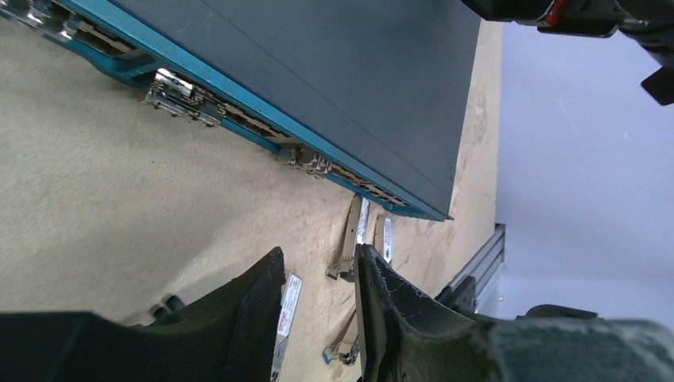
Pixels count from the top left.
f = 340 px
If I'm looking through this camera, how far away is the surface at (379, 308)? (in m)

0.091 metres

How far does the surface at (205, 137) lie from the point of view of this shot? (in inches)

5.8 inches

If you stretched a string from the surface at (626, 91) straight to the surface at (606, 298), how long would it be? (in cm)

32.1 centimetres

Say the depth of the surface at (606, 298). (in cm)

54.4 centimetres

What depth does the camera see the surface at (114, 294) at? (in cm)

12.5 centimetres

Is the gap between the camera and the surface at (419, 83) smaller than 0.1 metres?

nope

